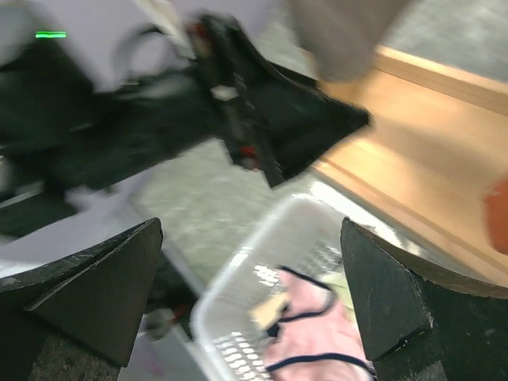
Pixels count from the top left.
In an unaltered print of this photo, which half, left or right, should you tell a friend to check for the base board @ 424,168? right
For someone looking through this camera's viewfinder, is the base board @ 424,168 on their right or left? right
